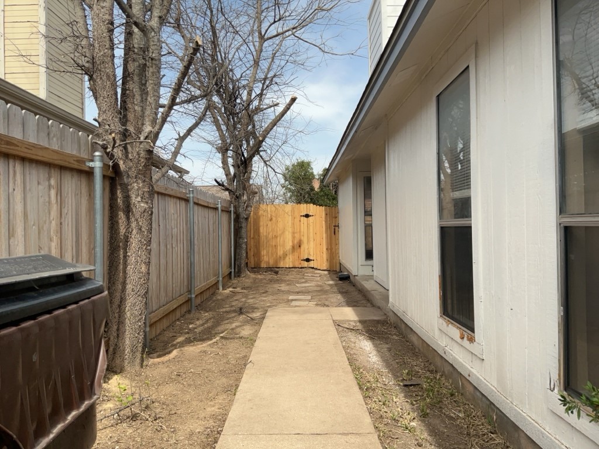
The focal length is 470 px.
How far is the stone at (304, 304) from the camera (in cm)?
703.0
